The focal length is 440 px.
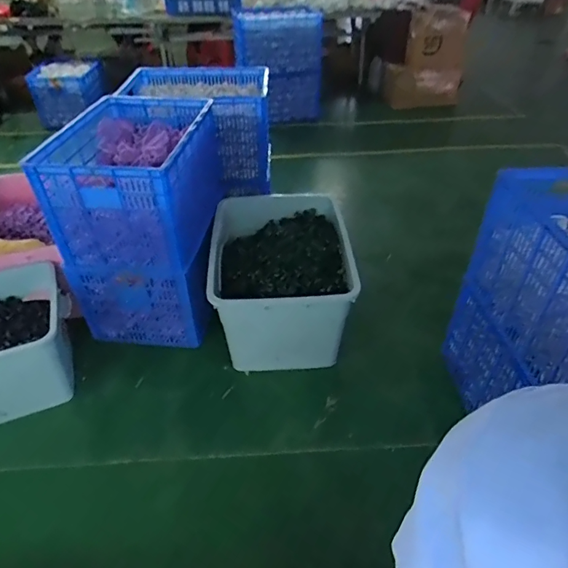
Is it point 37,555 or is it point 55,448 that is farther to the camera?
point 55,448

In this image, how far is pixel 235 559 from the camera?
1.321 meters

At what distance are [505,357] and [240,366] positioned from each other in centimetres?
91.4

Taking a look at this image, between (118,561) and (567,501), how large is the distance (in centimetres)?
147.1

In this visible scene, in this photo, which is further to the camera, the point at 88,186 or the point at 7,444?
the point at 7,444

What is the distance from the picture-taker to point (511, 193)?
1399 mm

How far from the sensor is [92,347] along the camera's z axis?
5.719 ft

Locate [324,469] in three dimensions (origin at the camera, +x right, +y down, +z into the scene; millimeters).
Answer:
(131, 596, 1412)

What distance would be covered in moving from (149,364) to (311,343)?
66.0 centimetres

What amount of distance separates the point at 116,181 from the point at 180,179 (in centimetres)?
20.1

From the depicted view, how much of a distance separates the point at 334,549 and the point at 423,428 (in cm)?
61.8

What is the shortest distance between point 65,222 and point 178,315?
20.07 inches

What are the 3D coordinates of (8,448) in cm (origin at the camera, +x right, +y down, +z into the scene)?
(-103.6, 61.7, 164.1)

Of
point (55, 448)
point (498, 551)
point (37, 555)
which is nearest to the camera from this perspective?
point (498, 551)

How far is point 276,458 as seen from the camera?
1.439 metres

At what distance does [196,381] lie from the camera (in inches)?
68.23

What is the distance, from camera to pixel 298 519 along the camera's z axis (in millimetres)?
1344

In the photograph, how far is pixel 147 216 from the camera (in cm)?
137.1

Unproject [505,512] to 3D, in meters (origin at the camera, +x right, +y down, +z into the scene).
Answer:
(0.116, 0.120, 0.231)

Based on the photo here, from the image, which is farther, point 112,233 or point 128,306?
point 128,306

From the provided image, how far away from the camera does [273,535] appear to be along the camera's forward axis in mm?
1334

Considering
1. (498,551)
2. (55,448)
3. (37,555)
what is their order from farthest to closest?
(55,448) > (37,555) > (498,551)

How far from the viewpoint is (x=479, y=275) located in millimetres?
1556
